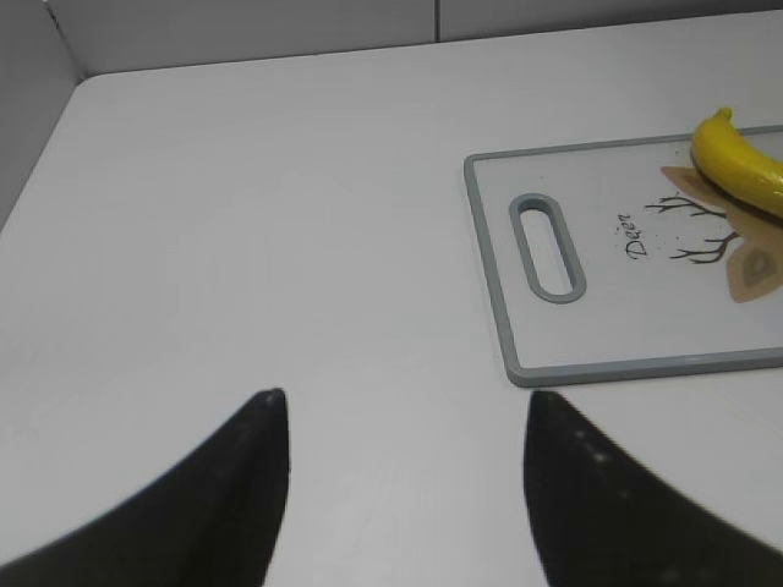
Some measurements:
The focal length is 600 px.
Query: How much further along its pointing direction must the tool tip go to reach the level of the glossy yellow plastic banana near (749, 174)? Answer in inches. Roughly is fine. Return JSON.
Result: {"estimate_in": 13}
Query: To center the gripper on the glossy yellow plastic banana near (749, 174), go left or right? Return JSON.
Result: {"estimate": "right"}
